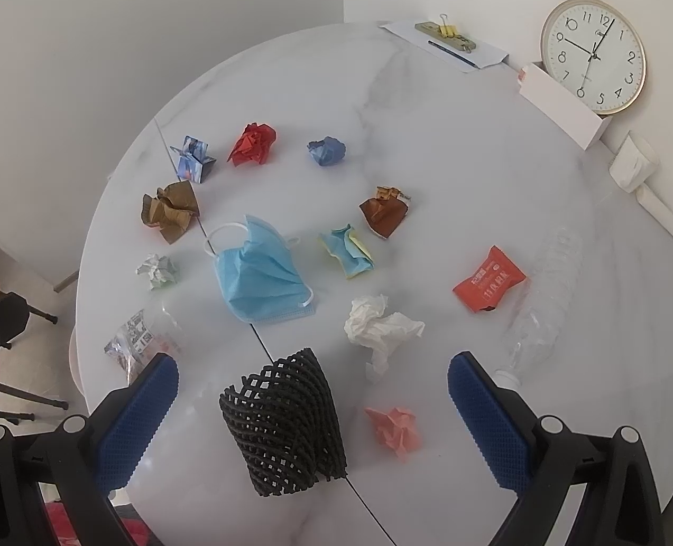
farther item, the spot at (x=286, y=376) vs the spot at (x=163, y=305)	spot at (x=163, y=305)
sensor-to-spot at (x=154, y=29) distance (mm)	670
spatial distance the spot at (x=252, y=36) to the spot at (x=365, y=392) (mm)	1149
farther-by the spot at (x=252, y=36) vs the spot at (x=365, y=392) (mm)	575
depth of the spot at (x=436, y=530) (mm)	247
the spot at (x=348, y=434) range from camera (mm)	297
